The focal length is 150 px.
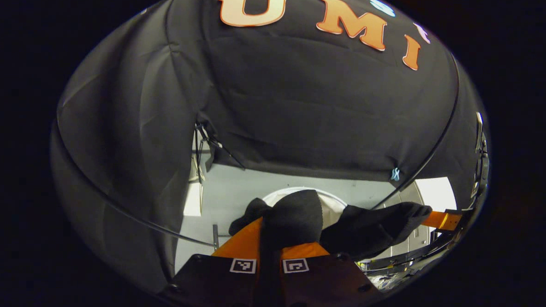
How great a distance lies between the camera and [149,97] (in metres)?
0.42

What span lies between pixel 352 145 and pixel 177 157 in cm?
109.1

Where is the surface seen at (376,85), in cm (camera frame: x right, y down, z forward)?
(51.9, -38.5, 52.9)

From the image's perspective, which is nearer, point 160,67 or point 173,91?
point 160,67

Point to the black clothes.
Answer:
(371, 230)

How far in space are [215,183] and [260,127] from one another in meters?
0.60

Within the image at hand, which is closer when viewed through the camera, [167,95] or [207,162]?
[167,95]

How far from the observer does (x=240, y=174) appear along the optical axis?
111.6 cm

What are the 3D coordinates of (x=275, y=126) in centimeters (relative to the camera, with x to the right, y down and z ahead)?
(1.5, -17.8, 84.5)

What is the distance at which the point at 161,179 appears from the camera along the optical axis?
631 millimetres

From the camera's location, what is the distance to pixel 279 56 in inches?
20.62

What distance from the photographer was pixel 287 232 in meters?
0.10

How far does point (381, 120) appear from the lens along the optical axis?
0.67 meters

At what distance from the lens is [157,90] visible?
1.481 ft

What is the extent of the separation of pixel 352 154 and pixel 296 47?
0.81 m

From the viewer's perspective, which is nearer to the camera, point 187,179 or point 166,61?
point 166,61

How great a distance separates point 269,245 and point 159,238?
2.791 ft

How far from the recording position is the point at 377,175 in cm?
107.1
